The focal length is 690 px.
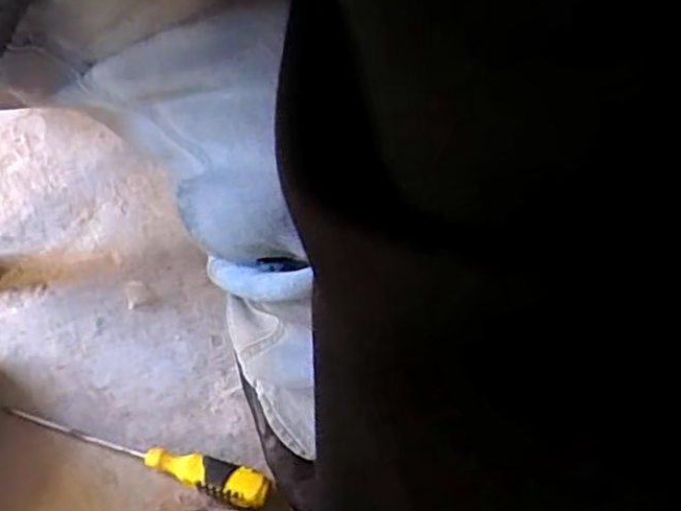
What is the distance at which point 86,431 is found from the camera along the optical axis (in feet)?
1.932

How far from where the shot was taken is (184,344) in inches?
25.00

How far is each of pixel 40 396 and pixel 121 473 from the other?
0.367ft

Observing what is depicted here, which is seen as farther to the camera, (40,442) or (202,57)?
(40,442)

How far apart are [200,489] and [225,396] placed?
0.089 metres

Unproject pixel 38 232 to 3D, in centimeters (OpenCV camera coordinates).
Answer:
(-30.8, -2.3, 69.4)

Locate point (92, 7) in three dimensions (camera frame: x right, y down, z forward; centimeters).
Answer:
(-12.1, -12.0, 33.8)

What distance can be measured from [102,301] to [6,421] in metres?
0.137

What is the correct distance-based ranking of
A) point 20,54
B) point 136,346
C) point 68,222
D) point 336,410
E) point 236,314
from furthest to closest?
point 68,222, point 136,346, point 236,314, point 20,54, point 336,410

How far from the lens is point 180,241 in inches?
27.28

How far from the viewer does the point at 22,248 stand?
26.99 inches

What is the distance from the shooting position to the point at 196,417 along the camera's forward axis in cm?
60.0

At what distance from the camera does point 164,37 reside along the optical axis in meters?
0.254

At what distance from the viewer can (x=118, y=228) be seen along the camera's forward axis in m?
0.696

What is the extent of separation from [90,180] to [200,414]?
28.7 cm

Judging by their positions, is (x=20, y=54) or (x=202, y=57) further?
(x=20, y=54)

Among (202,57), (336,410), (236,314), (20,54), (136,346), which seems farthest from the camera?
(136,346)

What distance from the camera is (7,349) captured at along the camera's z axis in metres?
0.632

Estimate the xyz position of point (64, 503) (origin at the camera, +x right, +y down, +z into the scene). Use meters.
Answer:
(-0.228, 0.204, 0.554)

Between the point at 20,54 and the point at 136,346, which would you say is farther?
the point at 136,346

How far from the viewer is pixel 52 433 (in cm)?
58.6

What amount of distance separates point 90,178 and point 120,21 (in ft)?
1.439

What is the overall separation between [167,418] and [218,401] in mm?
47
